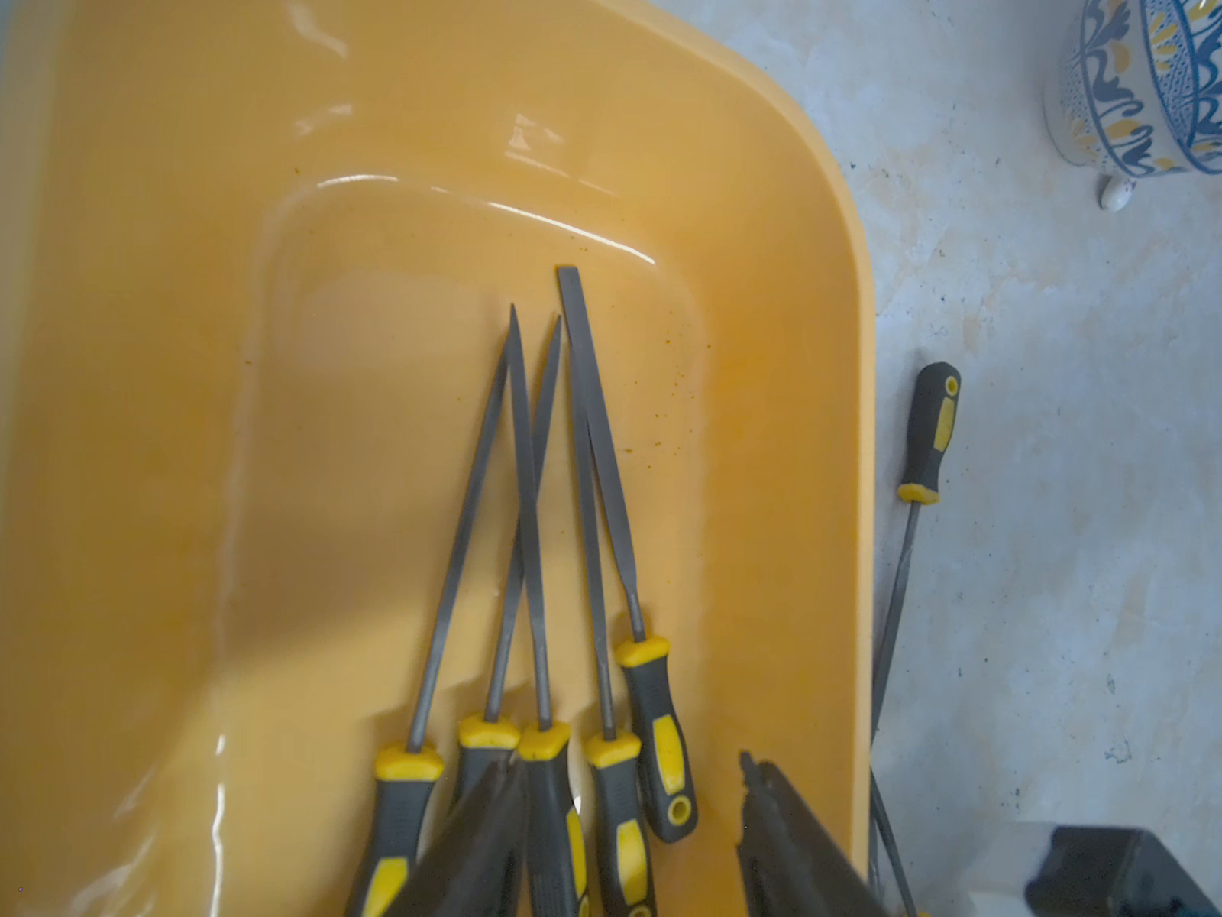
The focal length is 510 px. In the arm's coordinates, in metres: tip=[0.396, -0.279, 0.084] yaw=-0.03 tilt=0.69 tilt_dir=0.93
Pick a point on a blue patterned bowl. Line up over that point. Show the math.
Blue patterned bowl: pixel (1151, 84)
Going straight down, the gripper lands at: (521, 678)
Offset right in the image ≈ 0.280 m
Offset up in the image ≈ 0.235 m
Image right, in the arm's axes = (cos(yaw), sin(yaw)) = (cos(-0.03), sin(-0.03)) = (1.000, -0.030)
Image up, in the arm's axes = (-sin(yaw), cos(yaw)) = (0.030, 1.000)
Move = offset right × image right + offset up × image up = 0.280 × (1.000, -0.030) + 0.235 × (0.030, 1.000) = (0.287, 0.227) m
New position = tip + move = (0.396, -0.279) + (0.287, 0.227) = (0.683, -0.052) m
Distance to move = √(0.287² + 0.227²) = 0.366 m
Lined up before the move (within 0.02 m)? 0.366 ≥ 0.02, so no
